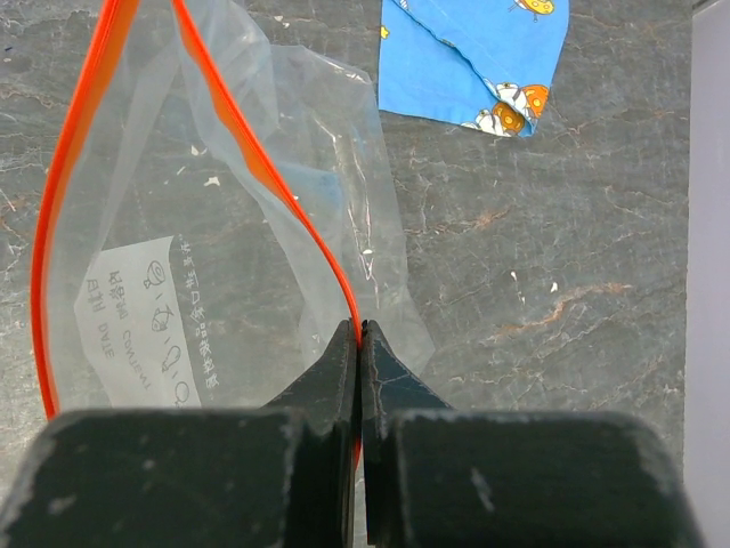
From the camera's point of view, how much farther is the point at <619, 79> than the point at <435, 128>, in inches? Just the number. 3.4
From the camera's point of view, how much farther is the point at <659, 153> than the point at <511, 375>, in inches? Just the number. 3.6
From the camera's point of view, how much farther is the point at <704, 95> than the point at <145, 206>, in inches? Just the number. 8.6
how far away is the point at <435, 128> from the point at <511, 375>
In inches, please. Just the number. 8.9
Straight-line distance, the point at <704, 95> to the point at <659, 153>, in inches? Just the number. 4.5
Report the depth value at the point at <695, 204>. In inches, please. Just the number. 19.7
